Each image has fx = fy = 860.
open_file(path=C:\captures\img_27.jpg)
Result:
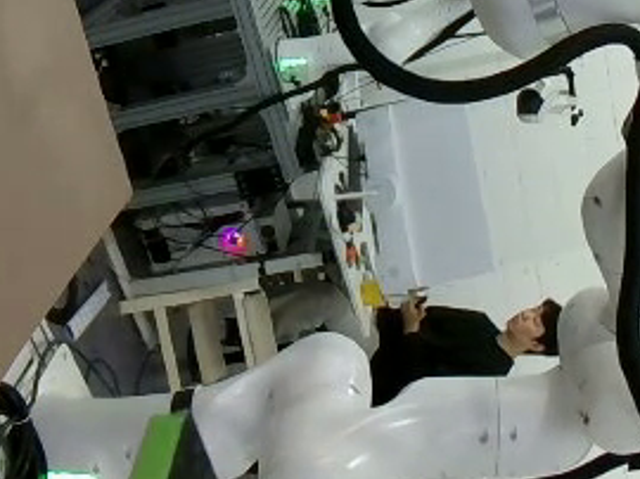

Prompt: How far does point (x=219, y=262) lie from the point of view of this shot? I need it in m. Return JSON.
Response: {"answer_m": 2.99}

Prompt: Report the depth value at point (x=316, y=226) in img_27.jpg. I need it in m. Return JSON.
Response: {"answer_m": 2.86}

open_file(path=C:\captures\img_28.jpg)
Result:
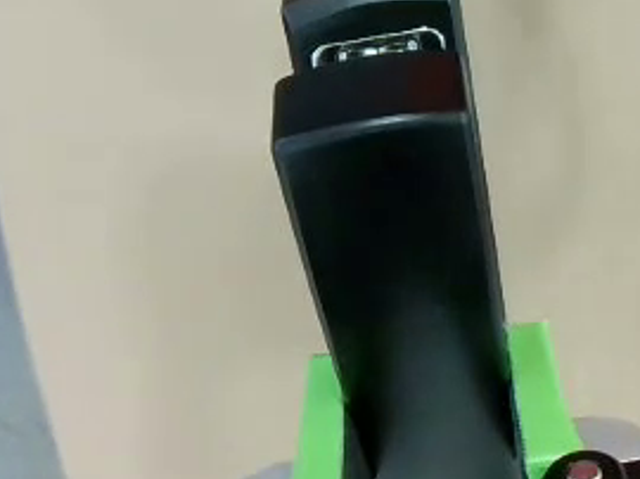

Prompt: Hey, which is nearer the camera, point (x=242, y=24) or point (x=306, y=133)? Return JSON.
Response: {"answer": "point (x=306, y=133)"}

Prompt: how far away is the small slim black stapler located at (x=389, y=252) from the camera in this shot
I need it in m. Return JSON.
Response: {"answer_m": 0.12}

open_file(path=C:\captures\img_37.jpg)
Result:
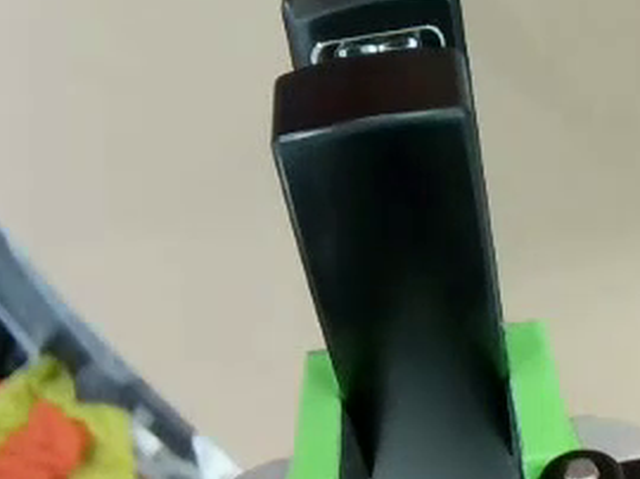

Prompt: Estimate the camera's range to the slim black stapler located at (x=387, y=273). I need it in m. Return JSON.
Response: {"answer_m": 0.12}

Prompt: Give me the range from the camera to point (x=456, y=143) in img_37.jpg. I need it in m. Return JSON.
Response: {"answer_m": 0.11}

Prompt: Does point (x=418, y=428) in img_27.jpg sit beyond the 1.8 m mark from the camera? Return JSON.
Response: {"answer": false}

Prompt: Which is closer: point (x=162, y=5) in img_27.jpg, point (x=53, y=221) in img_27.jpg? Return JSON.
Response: {"answer": "point (x=53, y=221) in img_27.jpg"}

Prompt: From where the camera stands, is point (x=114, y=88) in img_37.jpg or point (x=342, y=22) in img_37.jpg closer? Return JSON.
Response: {"answer": "point (x=342, y=22) in img_37.jpg"}

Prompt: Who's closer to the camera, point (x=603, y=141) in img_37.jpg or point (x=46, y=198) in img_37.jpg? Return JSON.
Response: {"answer": "point (x=603, y=141) in img_37.jpg"}

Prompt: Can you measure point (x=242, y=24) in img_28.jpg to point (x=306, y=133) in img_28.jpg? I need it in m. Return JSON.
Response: {"answer_m": 0.40}

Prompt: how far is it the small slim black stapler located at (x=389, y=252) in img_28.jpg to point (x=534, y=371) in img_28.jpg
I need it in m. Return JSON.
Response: {"answer_m": 0.03}

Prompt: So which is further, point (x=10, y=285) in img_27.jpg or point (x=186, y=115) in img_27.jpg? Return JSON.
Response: {"answer": "point (x=186, y=115) in img_27.jpg"}

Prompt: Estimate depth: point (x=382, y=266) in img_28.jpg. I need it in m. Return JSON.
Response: {"answer_m": 0.12}

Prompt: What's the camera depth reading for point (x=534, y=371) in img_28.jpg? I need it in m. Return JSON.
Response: {"answer_m": 0.13}

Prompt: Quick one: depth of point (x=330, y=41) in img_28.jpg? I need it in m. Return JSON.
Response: {"answer_m": 0.14}

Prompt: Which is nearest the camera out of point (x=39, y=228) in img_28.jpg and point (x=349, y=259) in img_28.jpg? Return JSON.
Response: {"answer": "point (x=349, y=259) in img_28.jpg"}

